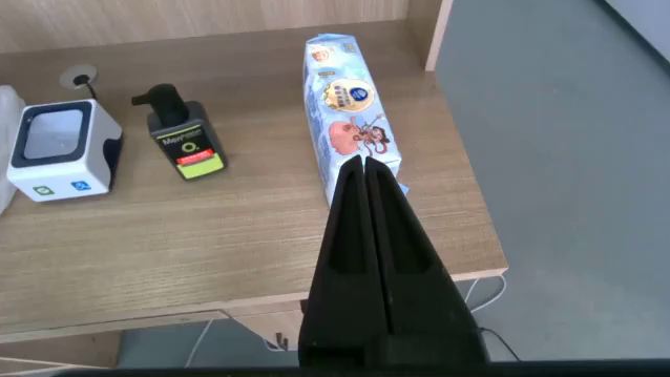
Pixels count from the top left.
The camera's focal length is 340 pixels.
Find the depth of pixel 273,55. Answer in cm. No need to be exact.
Approximately 60 cm
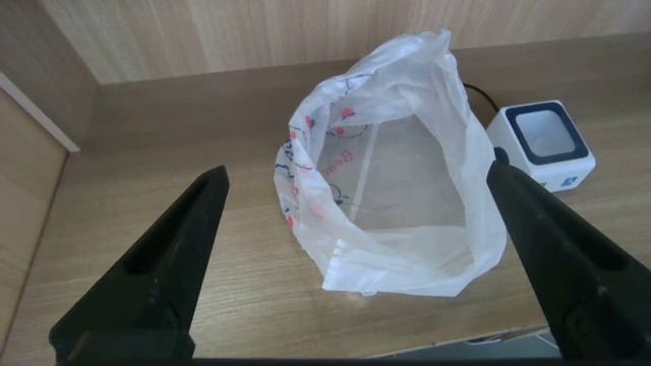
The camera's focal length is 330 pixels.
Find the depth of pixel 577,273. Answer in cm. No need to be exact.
Approximately 8 cm
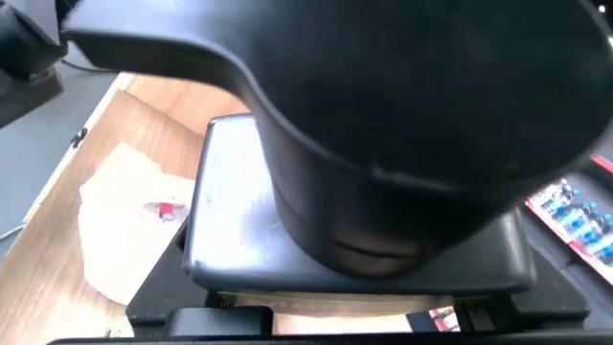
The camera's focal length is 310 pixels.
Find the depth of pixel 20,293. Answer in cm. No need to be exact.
Approximately 40 cm
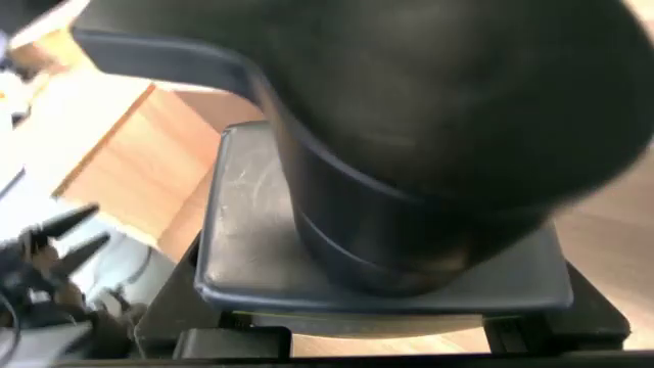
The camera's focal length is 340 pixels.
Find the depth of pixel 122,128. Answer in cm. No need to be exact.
Approximately 75 cm
